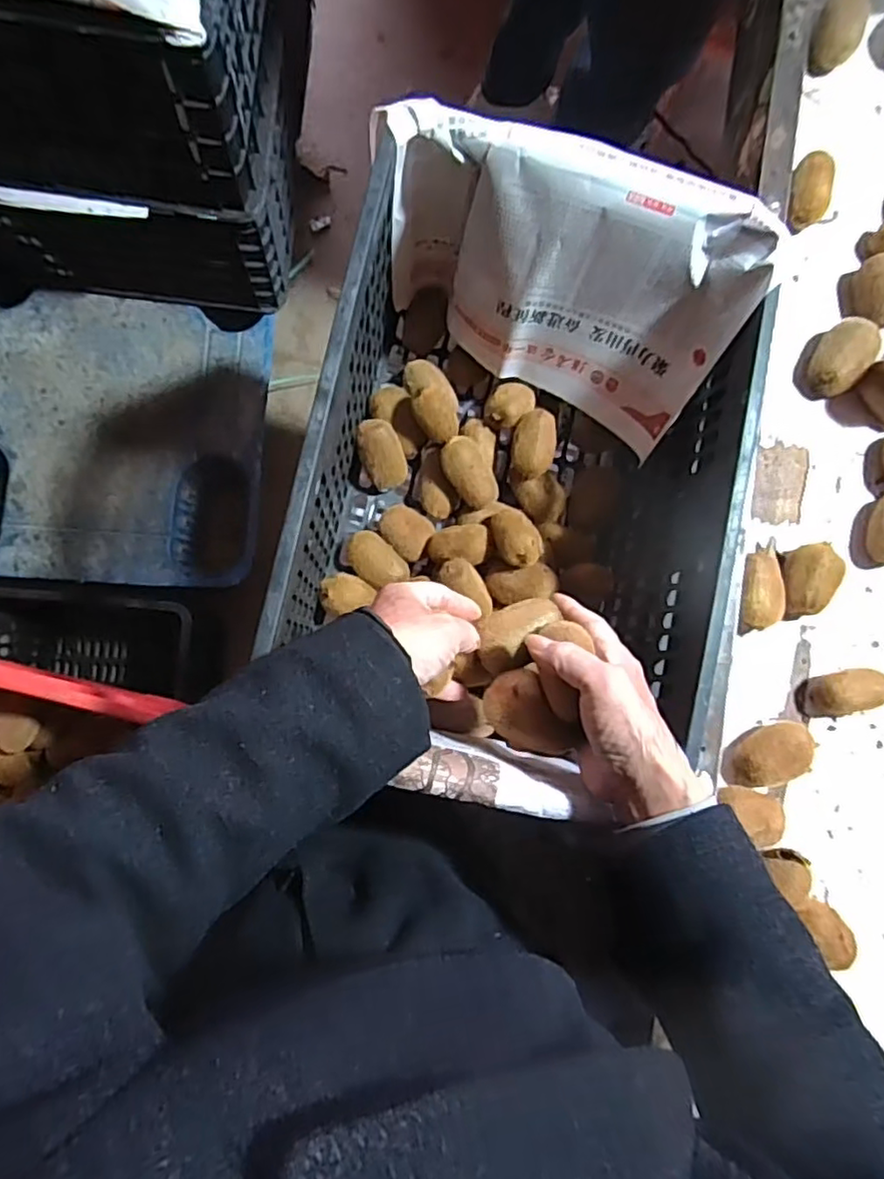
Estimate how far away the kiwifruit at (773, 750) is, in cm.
53.8
